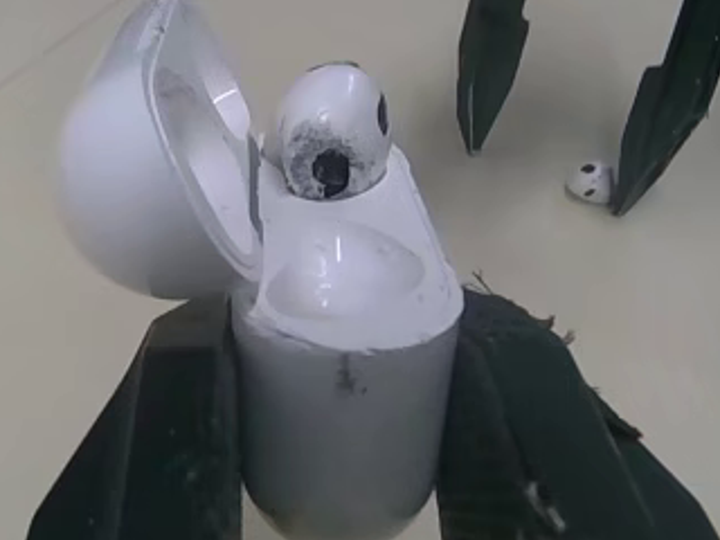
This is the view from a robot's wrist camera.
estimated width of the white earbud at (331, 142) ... 1.1 centimetres
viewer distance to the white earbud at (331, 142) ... 8.4 centimetres
